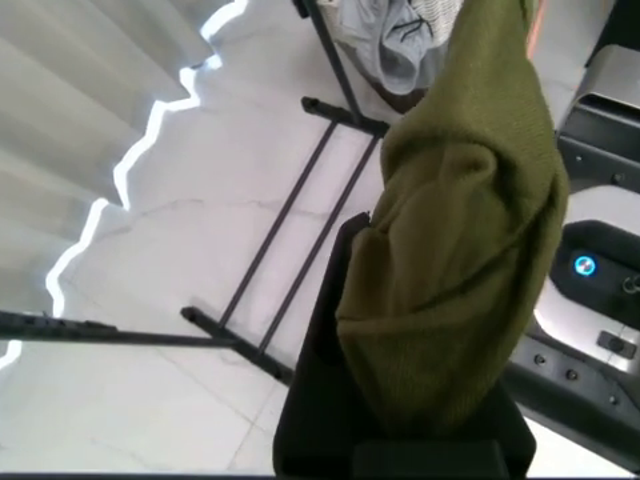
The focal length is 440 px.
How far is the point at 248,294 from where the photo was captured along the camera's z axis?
1240 millimetres

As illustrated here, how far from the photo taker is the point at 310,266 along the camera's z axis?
120.5cm

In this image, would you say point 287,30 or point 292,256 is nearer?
point 292,256

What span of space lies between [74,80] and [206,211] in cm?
49.7

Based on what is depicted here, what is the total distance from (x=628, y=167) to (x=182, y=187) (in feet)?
4.147

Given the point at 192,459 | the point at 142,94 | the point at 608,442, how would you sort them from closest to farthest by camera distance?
the point at 608,442
the point at 192,459
the point at 142,94

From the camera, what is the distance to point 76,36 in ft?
3.784

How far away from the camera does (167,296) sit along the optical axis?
1.319 m

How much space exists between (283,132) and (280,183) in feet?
0.553

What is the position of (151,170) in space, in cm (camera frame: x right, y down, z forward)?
(-55.5, -23.1, 145.2)

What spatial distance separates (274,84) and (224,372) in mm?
899

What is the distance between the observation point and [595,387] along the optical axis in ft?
1.084

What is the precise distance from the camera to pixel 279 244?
1251mm

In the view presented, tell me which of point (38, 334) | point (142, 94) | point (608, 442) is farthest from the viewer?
point (142, 94)

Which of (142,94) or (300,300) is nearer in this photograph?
(300,300)

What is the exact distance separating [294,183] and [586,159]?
38.38 inches

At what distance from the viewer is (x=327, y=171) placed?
1.265m

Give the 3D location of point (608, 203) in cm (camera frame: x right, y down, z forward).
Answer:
(23.7, -3.0, 34.1)

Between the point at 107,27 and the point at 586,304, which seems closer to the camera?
the point at 586,304

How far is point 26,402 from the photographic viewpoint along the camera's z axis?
135.9cm

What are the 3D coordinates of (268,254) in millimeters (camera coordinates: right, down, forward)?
(-145, 41, 1253)

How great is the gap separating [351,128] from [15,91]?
0.875 m

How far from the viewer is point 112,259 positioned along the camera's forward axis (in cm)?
140.7
